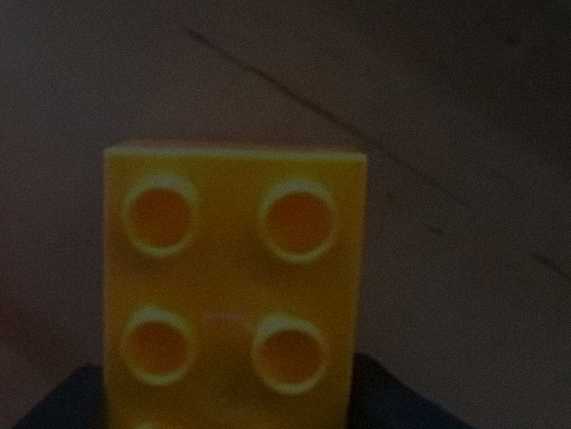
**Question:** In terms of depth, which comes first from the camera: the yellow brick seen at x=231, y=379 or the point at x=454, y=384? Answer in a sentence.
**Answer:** That would be the yellow brick seen at x=231, y=379.

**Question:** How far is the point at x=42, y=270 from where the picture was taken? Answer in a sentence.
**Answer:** The camera is 113 mm from the point at x=42, y=270.

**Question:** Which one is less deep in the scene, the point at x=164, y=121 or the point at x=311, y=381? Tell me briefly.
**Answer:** Should be the point at x=311, y=381.

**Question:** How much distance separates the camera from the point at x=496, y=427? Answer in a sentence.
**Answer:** The point at x=496, y=427 sits about 112 mm away.

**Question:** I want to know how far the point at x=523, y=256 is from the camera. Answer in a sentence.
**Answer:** I'd say 108 mm.

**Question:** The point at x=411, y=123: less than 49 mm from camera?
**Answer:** nope

